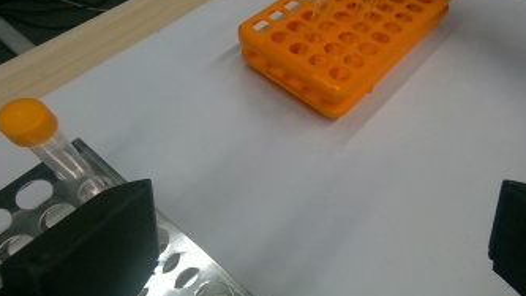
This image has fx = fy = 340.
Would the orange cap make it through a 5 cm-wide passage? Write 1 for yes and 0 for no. 1
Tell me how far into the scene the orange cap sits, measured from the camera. roughly 15.2 cm
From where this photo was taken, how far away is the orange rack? roughly 30.3 cm
